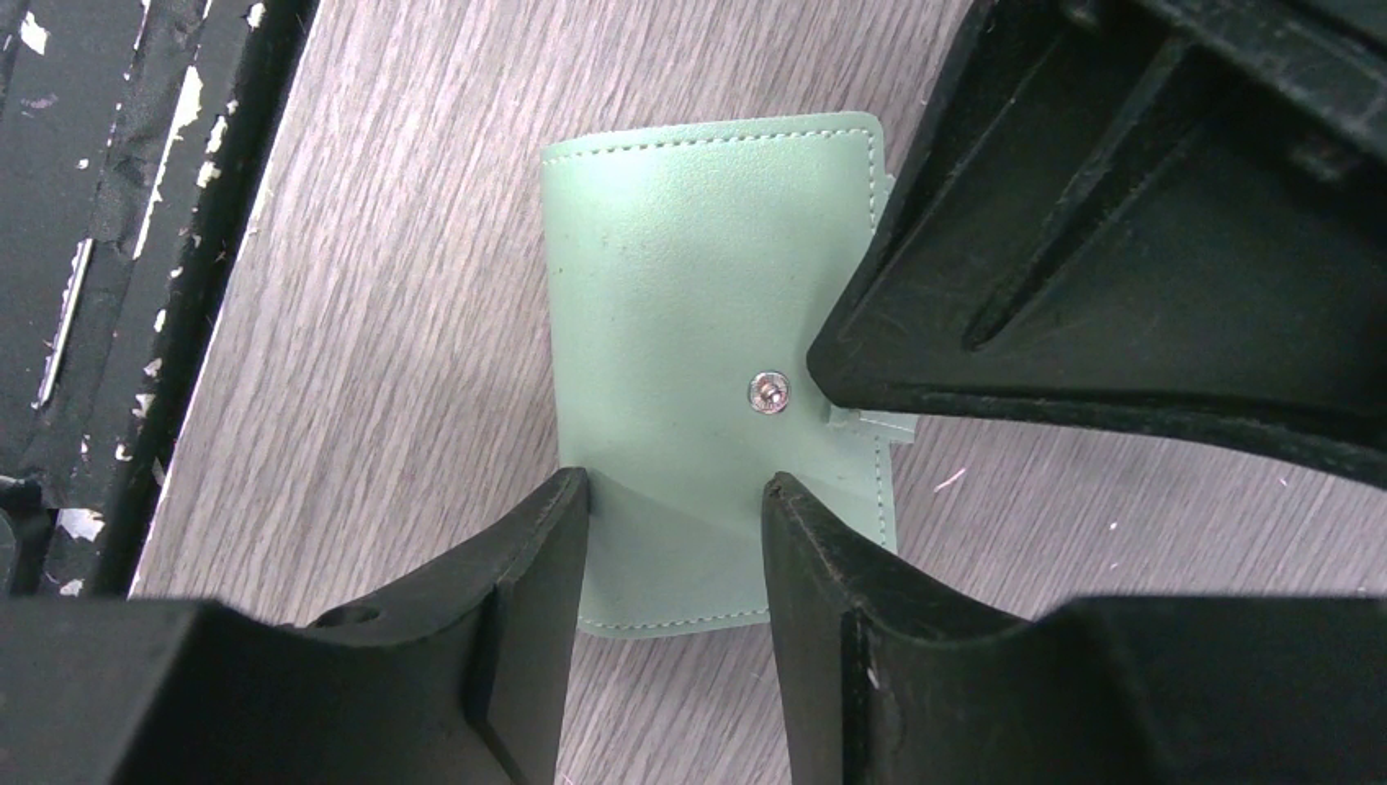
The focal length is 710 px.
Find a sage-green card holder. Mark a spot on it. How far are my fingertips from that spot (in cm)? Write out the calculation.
Where the fingertips would meet: at (670, 487), depth: about 14.9 cm
Sage-green card holder: at (710, 219), depth: about 13.8 cm
Ahead = object depth - fingertip depth = 13.8 - 14.9 = -1.1 cm
Right of the fingertips: about 0.8 cm
Down from the fingertips: about -5.3 cm
Total distance = sqrt(ahead^2 + right^2 + down^2) = sqrt((-1.1)^2 + 0.8^2 + (-5.3)^2) = 5.5 cm
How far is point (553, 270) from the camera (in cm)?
14.4
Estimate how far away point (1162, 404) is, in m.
0.09
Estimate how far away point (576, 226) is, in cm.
13.9
